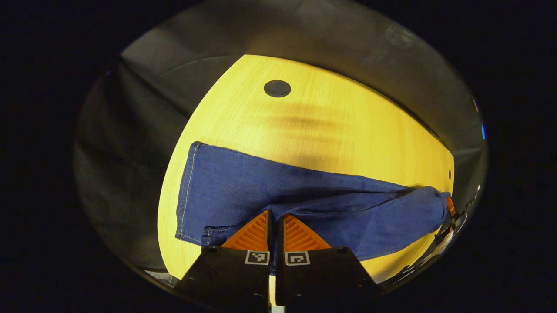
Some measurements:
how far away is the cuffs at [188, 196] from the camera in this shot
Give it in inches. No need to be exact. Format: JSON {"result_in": 7}
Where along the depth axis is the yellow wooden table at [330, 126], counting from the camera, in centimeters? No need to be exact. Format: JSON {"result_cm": 24}
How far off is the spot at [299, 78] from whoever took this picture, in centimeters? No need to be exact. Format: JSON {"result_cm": 26}
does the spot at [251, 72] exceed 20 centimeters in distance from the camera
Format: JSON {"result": true}
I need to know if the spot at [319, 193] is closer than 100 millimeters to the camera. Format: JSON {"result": false}
